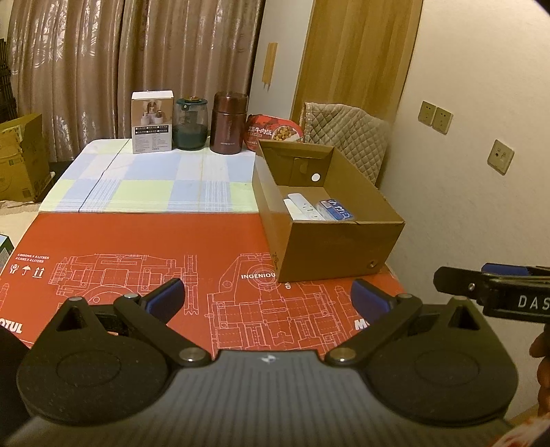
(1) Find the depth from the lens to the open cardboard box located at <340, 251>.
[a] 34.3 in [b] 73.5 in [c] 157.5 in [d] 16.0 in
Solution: d
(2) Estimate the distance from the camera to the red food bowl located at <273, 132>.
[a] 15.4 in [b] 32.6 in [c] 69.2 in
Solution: b
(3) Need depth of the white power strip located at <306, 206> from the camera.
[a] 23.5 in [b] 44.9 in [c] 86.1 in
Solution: a
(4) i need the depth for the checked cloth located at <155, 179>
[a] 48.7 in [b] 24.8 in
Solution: b
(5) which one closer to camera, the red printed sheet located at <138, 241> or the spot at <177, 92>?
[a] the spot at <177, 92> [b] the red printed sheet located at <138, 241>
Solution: b
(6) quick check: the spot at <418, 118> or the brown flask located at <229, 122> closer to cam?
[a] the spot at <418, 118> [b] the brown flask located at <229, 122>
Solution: b
